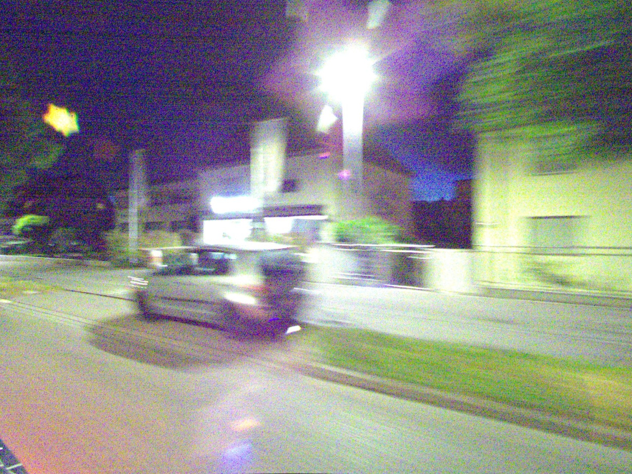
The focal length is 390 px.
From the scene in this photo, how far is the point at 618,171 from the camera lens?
1354cm

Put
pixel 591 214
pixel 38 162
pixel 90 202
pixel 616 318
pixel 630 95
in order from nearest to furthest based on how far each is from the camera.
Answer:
pixel 630 95
pixel 616 318
pixel 38 162
pixel 591 214
pixel 90 202

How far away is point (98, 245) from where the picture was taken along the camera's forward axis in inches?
1696

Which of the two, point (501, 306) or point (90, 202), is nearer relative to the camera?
point (501, 306)

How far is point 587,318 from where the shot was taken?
720 cm

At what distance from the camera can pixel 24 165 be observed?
14.0 metres

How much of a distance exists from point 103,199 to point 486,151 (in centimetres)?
5285

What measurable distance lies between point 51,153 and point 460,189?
139 feet

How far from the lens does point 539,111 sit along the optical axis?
3.99 metres

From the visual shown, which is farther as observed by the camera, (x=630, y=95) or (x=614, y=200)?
(x=614, y=200)

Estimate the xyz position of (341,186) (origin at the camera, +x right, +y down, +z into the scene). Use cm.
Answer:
(130, -252, 2015)

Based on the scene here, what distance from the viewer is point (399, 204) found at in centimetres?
2647

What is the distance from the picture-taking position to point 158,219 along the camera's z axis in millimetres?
33101

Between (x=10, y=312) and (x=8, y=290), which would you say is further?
(x=8, y=290)

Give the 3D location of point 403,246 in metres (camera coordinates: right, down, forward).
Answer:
(2.42, 0.25, 11.18)

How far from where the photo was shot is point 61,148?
13.4 m

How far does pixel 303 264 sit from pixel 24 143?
12.1 metres

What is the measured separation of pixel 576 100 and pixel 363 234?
343 inches

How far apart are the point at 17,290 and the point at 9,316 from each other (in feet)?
13.8

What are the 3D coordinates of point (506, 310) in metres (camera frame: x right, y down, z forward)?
(3.73, 1.40, 7.95)

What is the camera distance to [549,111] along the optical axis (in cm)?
399

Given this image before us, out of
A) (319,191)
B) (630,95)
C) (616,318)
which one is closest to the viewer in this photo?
(630,95)

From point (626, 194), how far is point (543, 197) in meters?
2.31
